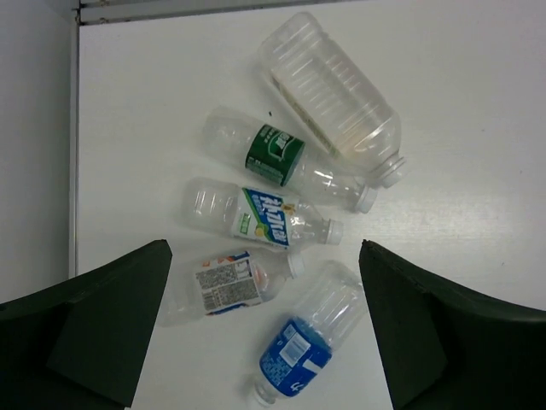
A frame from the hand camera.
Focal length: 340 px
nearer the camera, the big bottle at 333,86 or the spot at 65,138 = big bottle at 333,86
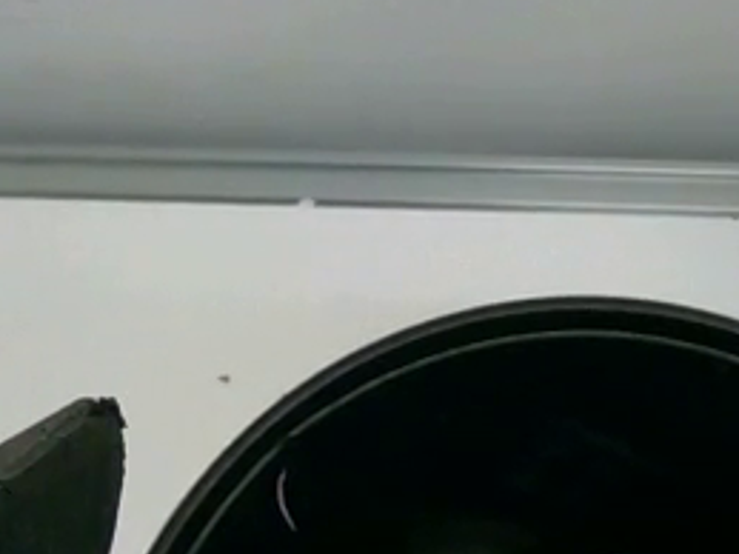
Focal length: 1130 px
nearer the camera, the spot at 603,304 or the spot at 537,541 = spot at 603,304
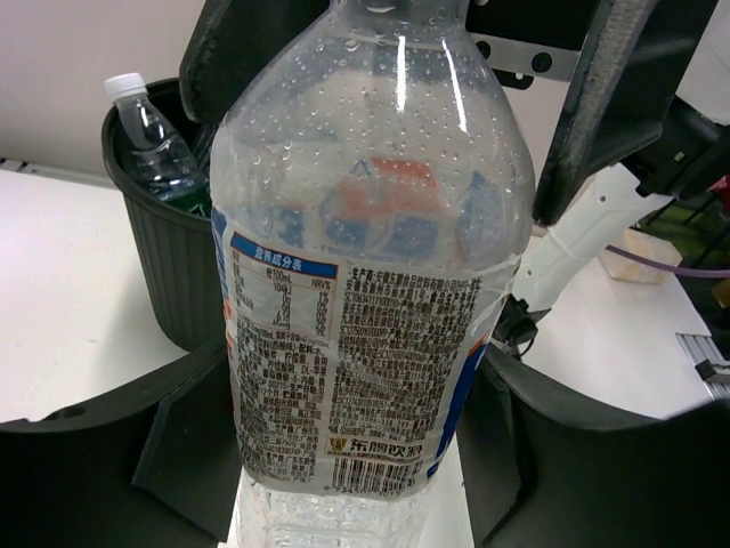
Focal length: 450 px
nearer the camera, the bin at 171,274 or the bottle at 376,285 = bottle
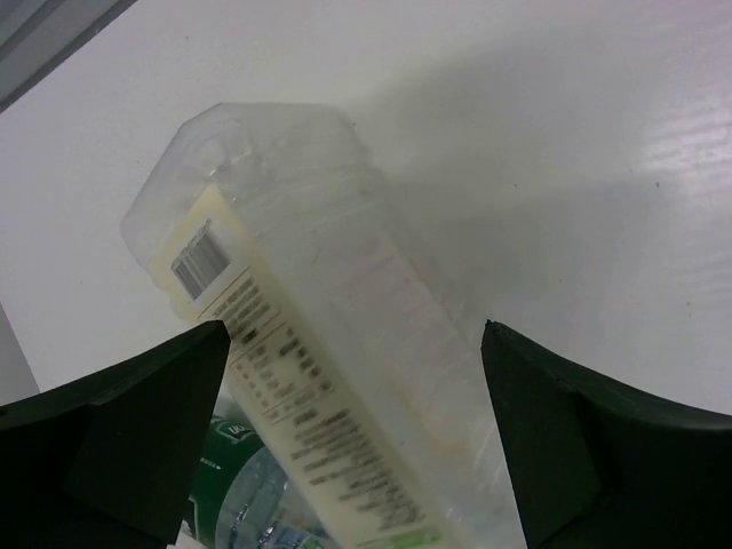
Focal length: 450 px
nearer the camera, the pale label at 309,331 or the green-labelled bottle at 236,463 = pale label
